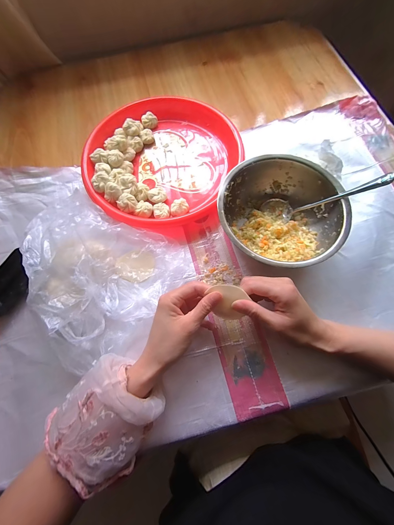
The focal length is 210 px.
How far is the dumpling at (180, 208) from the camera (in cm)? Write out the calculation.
Endpoints: (170, 207), (189, 207)
Actual size ≈ 3.4 cm
Apparent size = 189 − 170 = 19 px
Distance = focal length × actual size ÷ apparent size = 210 × 3.4 ÷ 19 = 37.6 cm
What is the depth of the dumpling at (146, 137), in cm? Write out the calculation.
Endpoints: (143, 129), (151, 145)
Actual size ≈ 3.7 cm
Apparent size = √((151 − 143)² + (145 − 129)²) = 18 px
Distance = focal length × actual size ÷ apparent size = 210 × 3.7 ÷ 18 = 43.2 cm
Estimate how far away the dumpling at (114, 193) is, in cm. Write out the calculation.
Endpoints: (117, 184), (106, 200)
Actual size ≈ 3.3 cm
Apparent size = √((117 − 106)² + (200 − 184)²) = 19 px
Distance = focal length × actual size ÷ apparent size = 210 × 3.3 ÷ 19 = 36.5 cm
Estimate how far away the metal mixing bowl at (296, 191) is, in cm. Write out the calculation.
Endpoints: (217, 211), (352, 211)
Actual size ≈ 21.5 cm
Apparent size = 352 − 217 = 135 px
Distance = focal length × actual size ÷ apparent size = 210 × 21.5 ÷ 135 = 33.4 cm
